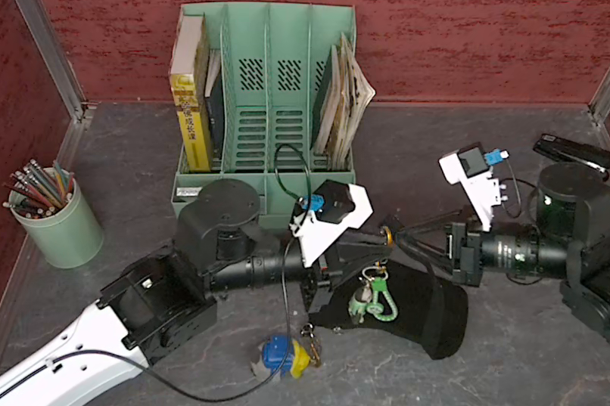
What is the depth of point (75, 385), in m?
0.443
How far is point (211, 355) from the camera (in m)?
0.883
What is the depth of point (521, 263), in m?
0.576
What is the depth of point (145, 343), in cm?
46.5
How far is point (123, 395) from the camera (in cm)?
84.2
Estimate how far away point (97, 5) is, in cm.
107.3
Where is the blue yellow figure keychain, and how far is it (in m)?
(285, 358), 0.826 m
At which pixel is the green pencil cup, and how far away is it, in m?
(54, 215), 0.860 m
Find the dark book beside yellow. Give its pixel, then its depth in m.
(213, 94), 0.998 m
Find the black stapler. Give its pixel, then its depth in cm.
(595, 162), 108.8 cm
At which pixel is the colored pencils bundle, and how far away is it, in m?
(35, 191), 0.910 m
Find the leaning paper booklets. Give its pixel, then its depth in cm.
(350, 92), 95.3 cm
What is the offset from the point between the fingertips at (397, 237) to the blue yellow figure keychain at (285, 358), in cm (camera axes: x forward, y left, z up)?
17.6, 14.3, -20.9
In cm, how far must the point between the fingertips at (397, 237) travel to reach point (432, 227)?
5.0
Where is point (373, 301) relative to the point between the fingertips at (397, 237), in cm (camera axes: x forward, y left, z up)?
1.7, 2.7, -8.0
